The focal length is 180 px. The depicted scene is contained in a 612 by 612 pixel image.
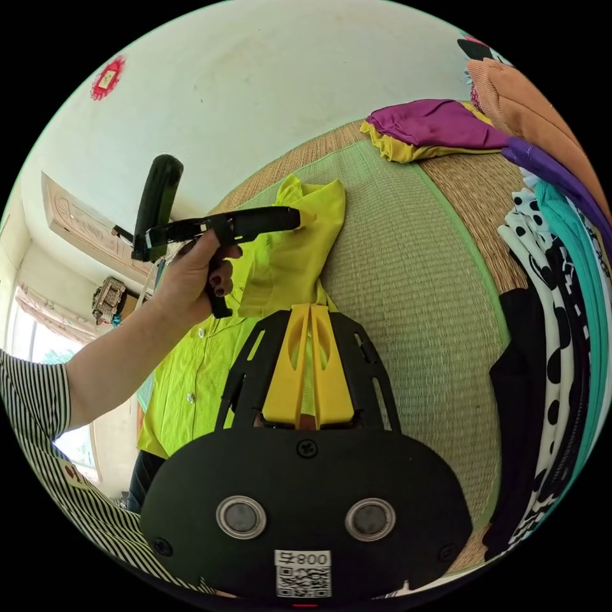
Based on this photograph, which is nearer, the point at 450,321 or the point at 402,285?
the point at 450,321

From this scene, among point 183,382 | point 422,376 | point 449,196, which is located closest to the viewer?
point 422,376

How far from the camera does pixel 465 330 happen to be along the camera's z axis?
100mm

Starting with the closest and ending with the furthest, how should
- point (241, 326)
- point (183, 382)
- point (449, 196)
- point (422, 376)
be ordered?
point (422, 376), point (449, 196), point (241, 326), point (183, 382)

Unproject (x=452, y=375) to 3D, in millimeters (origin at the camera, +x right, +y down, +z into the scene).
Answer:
(100, 44, 95)

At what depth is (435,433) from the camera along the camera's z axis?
0.282 ft

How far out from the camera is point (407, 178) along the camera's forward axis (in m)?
0.174

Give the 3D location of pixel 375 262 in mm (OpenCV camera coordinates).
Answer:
(64, -46, 160)

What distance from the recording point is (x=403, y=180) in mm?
175

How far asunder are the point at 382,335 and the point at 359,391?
0.259 feet

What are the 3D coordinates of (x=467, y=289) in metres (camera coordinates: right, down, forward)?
(0.125, -0.017, 0.107)

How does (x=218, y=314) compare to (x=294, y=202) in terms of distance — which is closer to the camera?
(x=218, y=314)

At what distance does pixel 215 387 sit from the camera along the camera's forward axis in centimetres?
22.0

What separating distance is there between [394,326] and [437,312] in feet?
0.117

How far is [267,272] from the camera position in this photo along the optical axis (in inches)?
8.13

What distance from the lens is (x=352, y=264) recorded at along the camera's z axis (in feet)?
0.569

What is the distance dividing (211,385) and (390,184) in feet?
1.223

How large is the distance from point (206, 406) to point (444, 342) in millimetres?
297

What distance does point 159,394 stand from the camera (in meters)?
0.343

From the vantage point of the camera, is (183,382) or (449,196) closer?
(449,196)

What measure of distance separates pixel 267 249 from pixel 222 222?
0.273 ft

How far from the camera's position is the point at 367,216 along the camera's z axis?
18.6 centimetres

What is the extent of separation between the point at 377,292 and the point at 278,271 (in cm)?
11.1
